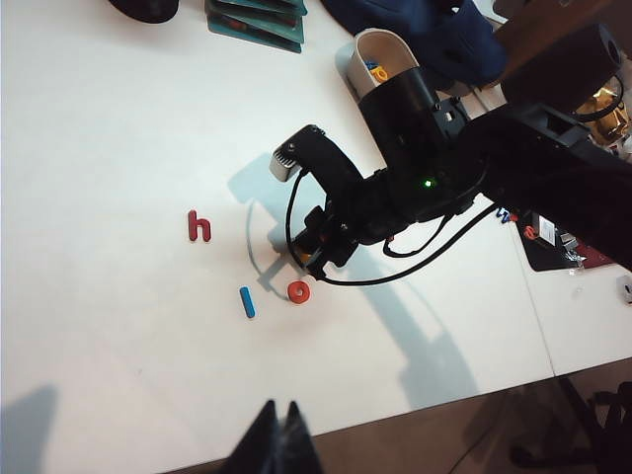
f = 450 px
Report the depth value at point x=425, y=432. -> Roughly 1406 mm.
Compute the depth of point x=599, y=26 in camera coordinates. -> Estimated at 701 mm.
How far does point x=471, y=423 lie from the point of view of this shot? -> Somewhere near 1510 mm.
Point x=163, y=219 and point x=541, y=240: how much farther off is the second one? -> 307 mm, approximately.
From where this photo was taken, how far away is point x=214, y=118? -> I'd estimate 512 mm.
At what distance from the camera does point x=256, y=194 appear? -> Point x=256, y=194 sits about 505 mm away.
